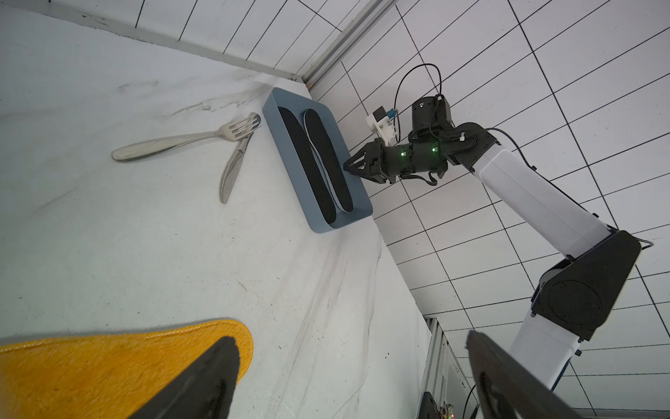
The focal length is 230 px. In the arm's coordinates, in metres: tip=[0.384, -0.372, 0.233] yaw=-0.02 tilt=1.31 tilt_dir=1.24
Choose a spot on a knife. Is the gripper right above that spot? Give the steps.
Knife: at (231, 172)
Going straight down, the gripper lands at: (160, 383)
Error right in the image ≈ -0.018 m, ignoring height (the point only appears right of the landing spot because of the viewpoint)
Error up in the image ≈ 0.232 m
Image right, in the arm's axes = (cos(yaw), sin(yaw)) = (cos(-0.02), sin(-0.02)) = (1.000, -0.020)
Image up, in the arm's axes = (-sin(yaw), cos(yaw)) = (0.020, 1.000)
Move = error right × image right + error up × image up = -0.018 × (1.000, -0.020) + 0.232 × (0.020, 1.000) = (-0.013, 0.232) m
Target = tip + move = (0.384, -0.372) + (-0.013, 0.232) = (0.371, -0.140) m
Distance to move = √((-0.013)² + 0.232²) = 0.232 m
Lined up (within 0.02 m)? 0.232 ≥ 0.02, so no
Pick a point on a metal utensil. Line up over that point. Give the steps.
Metal utensil: at (233, 131)
Going straight down, the gripper lands at: (160, 383)
Error right in the image ≈ -0.039 m, ignoring height (the point only appears right of the landing spot because of the viewpoint)
Error up in the image ≈ 0.297 m
Image right, in the arm's axes = (cos(yaw), sin(yaw)) = (cos(-0.02), sin(-0.02)) = (1.000, -0.020)
Image up, in the arm's axes = (-sin(yaw), cos(yaw)) = (0.020, 1.000)
Move = error right × image right + error up × image up = -0.039 × (1.000, -0.020) + 0.297 × (0.020, 1.000) = (-0.033, 0.298) m
Target = tip + move = (0.384, -0.372) + (-0.033, 0.298) = (0.351, -0.074) m
Distance to move = √((-0.033)² + 0.298²) = 0.300 m
Lined up before the move (within 0.02 m)? 0.300 ≥ 0.02, so no
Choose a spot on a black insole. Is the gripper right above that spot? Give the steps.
Black insole: at (296, 133)
Going straight down, the gripper lands at: (160, 383)
Error right in the image ≈ 0.053 m
Error up in the image ≈ 0.373 m
Image right, in the arm's axes = (cos(yaw), sin(yaw)) = (cos(-0.02), sin(-0.02)) = (1.000, -0.020)
Image up, in the arm's axes = (-sin(yaw), cos(yaw)) = (0.020, 1.000)
Move = error right × image right + error up × image up = 0.053 × (1.000, -0.020) + 0.373 × (0.020, 1.000) = (0.060, 0.372) m
Target = tip + move = (0.384, -0.372) + (0.060, 0.372) = (0.444, 0.000) m
Distance to move = √(0.060² + 0.372²) = 0.377 m
Lined up (within 0.02 m)? 0.377 ≥ 0.02, so no
